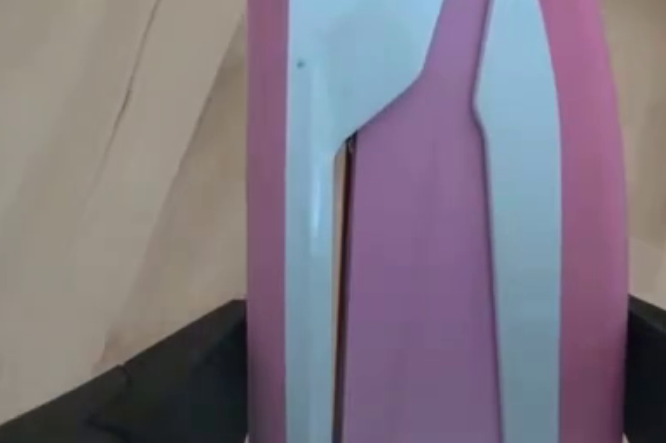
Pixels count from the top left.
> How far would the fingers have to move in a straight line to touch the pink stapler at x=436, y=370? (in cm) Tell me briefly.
From the fingertips, the distance to the pink stapler at x=436, y=370 comes to 2.6 centimeters.
